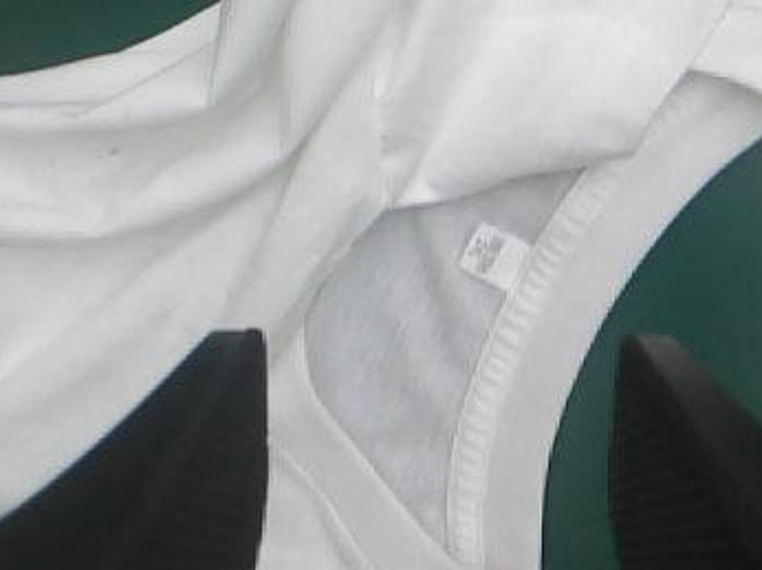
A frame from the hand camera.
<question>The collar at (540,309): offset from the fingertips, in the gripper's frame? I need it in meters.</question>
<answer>Right: 0.029 meters, then down: 0.077 meters, then forward: 0.154 meters</answer>
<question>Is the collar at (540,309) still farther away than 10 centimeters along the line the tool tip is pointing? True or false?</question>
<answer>True</answer>
